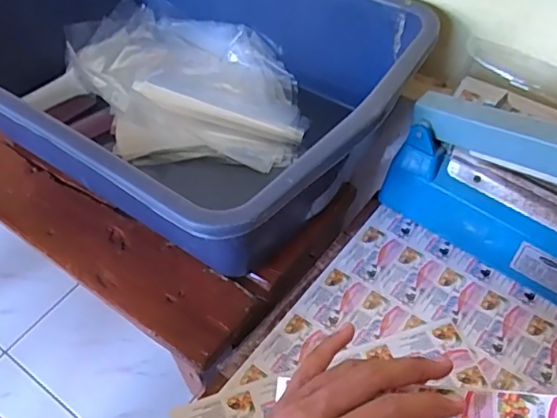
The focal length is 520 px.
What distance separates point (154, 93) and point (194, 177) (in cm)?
11.2

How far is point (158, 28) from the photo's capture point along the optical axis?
0.82 m

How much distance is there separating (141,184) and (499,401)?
30.8cm

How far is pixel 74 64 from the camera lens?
698 mm

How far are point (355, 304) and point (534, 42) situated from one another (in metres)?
0.32

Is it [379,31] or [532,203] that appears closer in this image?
[532,203]

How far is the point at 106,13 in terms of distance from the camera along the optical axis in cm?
78.1

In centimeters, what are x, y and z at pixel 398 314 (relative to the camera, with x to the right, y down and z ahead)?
(11.5, 10.3, 50.0)

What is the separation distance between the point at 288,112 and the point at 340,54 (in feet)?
0.30

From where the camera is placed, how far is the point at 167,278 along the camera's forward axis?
54.5cm

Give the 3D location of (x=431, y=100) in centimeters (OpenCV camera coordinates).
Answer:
(14.0, -9.6, 50.4)

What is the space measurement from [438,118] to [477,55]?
0.14 m

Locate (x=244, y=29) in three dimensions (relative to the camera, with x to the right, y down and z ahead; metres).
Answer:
(-0.047, -0.234, 0.730)

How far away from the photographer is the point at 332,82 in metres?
0.69

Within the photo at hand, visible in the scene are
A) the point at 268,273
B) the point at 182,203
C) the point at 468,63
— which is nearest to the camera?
the point at 182,203

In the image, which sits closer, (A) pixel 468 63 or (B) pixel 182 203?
(B) pixel 182 203

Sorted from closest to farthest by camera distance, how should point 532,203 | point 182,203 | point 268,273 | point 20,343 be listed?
point 182,203
point 532,203
point 268,273
point 20,343

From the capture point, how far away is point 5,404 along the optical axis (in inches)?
29.95

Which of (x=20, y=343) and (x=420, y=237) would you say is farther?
(x=20, y=343)

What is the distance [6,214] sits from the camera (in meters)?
0.63

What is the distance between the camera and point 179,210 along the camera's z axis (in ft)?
1.36

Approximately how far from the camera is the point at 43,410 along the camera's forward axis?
0.76 m

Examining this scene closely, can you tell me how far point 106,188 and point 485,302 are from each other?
424 mm
